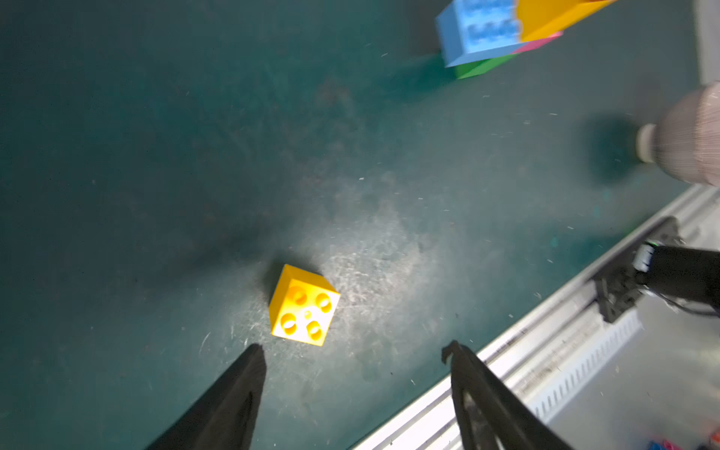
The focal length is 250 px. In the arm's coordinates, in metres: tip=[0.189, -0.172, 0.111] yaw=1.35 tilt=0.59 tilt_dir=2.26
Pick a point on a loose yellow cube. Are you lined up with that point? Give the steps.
Loose yellow cube: at (304, 305)
Spot straight below the gripper: (320, 312)
Gap right in the picture ≈ -0.009 m
Gap up in the picture ≈ 0.004 m
Picture right, in the arm's axes = (cos(yaw), sin(yaw)) = (cos(1.35), sin(1.35)) = (0.219, 0.976)
Picture up, in the arm's axes = (-sin(yaw), cos(yaw)) = (-0.976, 0.219)
Move = gap right * picture right + gap up * picture up = -0.009 * (0.219, 0.976) + 0.004 * (-0.976, 0.219) = (-0.006, -0.008) m
New position = tip + move = (0.189, -0.172) + (-0.006, -0.008) = (0.183, -0.180) m
Length of the move = sqrt((-0.006)^2 + (-0.008)^2) = 0.010 m
Lined up (within 0.02 m)? 0.010 < 0.02, so yes
